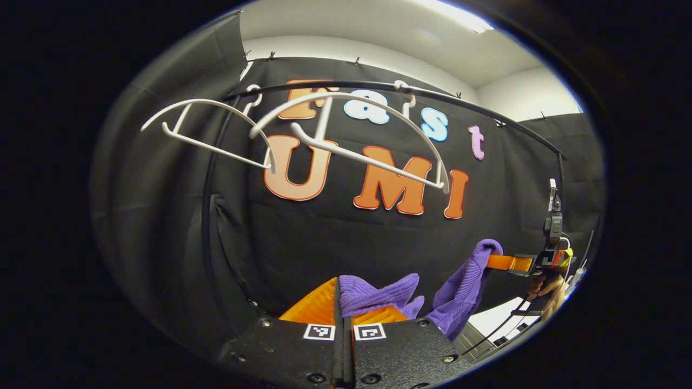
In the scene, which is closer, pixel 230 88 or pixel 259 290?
pixel 230 88

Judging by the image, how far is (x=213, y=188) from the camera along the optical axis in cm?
58.8

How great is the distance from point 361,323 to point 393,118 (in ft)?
2.914

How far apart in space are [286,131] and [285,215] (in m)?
0.427

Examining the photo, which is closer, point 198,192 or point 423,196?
point 198,192

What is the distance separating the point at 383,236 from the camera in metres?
0.741

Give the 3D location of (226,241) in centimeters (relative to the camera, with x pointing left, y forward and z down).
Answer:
(54.8, 63.3, 23.5)

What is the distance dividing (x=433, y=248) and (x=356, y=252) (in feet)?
1.261

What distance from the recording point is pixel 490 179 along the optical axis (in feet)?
2.513

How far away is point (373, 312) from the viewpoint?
8.3 cm

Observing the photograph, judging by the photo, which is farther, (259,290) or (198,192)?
(259,290)

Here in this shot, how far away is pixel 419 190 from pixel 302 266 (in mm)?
679

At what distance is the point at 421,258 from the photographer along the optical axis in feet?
2.417

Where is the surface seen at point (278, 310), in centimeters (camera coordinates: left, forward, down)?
(40.6, 77.3, 79.3)

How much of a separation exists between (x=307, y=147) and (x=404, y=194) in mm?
482

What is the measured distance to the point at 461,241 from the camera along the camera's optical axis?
730mm

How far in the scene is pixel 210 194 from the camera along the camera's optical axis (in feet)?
0.854

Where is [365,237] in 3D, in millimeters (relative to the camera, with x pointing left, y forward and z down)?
(-90, 741, 209)

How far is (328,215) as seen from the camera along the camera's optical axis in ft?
2.400

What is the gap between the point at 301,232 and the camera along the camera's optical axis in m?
0.733

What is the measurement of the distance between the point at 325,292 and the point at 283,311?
1.040m
